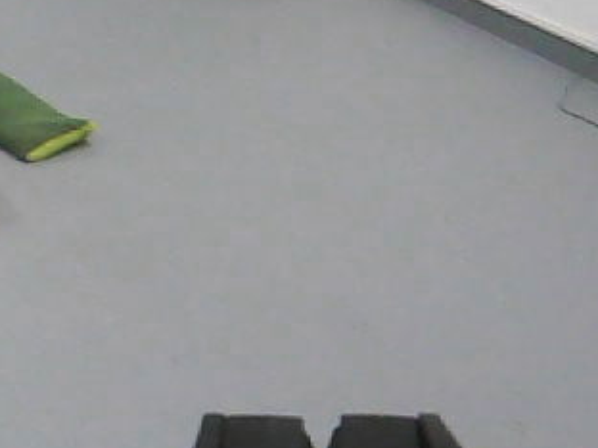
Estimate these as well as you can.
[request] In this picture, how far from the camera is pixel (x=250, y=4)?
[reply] 364 cm.
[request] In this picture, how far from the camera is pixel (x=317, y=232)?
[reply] 213 cm.
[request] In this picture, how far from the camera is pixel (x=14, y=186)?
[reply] 209 cm.
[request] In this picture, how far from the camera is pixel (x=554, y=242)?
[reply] 229 cm.
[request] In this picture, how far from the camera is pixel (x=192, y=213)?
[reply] 211 cm.
